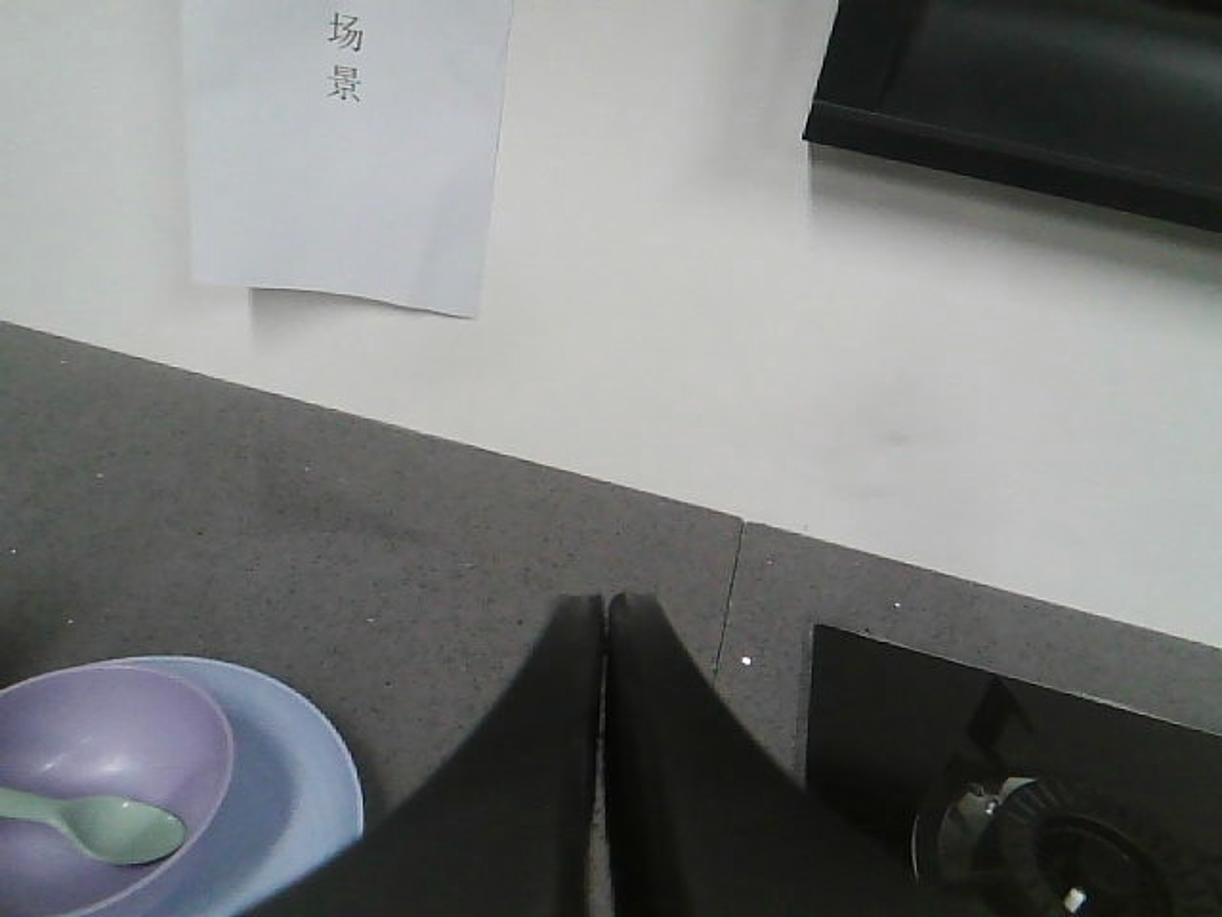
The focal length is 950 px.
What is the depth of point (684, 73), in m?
0.613
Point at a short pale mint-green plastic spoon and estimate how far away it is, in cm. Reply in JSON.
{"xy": [121, 831], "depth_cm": 44.8}
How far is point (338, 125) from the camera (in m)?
0.663
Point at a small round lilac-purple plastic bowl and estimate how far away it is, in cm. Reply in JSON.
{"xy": [90, 730], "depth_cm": 48.1}
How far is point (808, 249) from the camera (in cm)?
64.4
